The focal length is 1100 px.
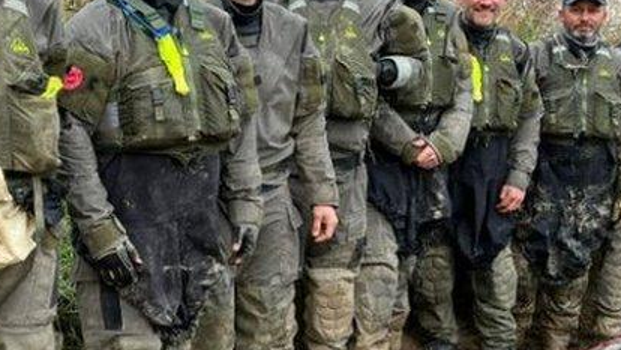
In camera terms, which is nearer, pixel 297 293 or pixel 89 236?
pixel 89 236

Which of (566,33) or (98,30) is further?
(566,33)

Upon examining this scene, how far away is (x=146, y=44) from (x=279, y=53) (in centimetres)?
86

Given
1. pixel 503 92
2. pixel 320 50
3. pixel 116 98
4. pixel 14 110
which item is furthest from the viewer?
pixel 503 92

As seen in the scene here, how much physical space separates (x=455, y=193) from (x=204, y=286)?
240cm

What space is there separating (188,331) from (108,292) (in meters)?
0.41

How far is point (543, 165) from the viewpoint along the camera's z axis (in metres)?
6.66

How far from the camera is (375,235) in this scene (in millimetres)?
5678

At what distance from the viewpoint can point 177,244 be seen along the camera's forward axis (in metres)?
4.23

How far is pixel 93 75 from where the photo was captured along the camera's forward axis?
3.96 meters

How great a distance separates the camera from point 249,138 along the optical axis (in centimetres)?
453

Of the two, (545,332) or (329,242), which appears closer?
(329,242)

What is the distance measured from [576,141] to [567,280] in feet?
2.76

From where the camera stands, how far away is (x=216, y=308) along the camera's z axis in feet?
15.1

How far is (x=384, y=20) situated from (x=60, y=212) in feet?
7.37

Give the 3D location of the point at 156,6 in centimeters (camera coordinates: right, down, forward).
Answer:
(-59, -65, 417)

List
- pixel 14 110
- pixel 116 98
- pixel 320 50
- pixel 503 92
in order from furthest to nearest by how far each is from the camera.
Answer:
pixel 503 92
pixel 320 50
pixel 116 98
pixel 14 110

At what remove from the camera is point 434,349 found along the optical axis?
6.57 m

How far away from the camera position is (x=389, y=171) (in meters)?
5.72

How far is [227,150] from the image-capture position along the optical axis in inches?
176

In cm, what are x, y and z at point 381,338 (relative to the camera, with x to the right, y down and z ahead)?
(35, 82, 558)

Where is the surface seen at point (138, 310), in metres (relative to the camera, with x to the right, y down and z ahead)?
(-0.65, 0.51, 4.12)

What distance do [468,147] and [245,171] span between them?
2.11m
